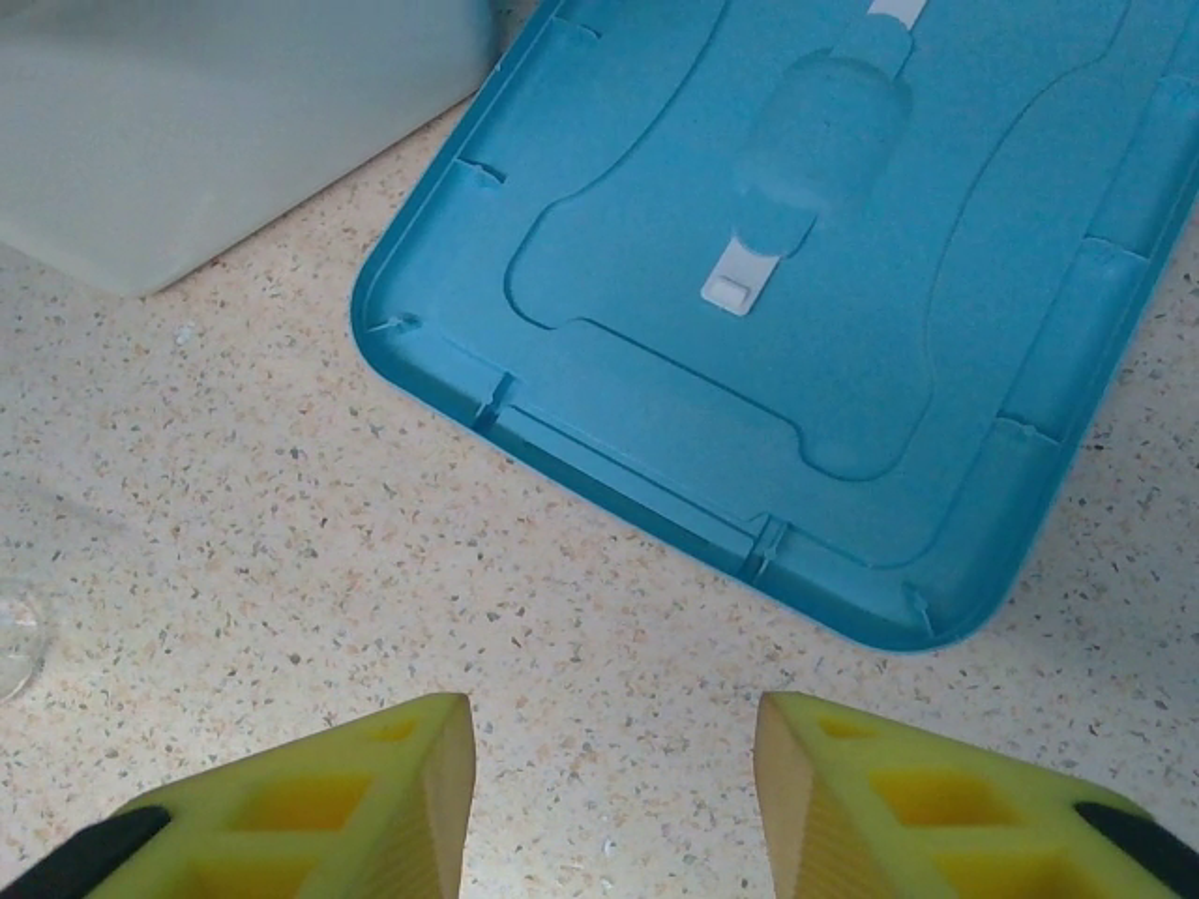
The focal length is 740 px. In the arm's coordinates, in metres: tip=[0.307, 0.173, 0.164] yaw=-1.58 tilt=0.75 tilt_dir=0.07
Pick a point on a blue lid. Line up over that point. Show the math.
Blue lid: pixel (843, 338)
Going straight down, the gripper lands at: (649, 695)
Error right in the image ~ 0.072 m
Error up in the image ~ 0.119 m
Image right, in the arm's axes = (cos(yaw), sin(yaw)) = (cos(-1.58), sin(-1.58)) = (-0.009, -1.000)
Image up, in the arm's axes = (-sin(yaw), cos(yaw)) = (1.000, -0.009)
Move = error right * image right + error up * image up = 0.072 * (-0.009, -1.000) + 0.119 * (1.000, -0.009) = (0.118, -0.073) m
Goal = tip + move = (0.307, 0.173) + (0.118, -0.073) = (0.425, 0.100) m
Distance to move = sqrt(0.118**2 + (-0.073)**2) = 0.139 m
Lined up before moving (within 0.02 m)? 0.139 >= 0.02, so no
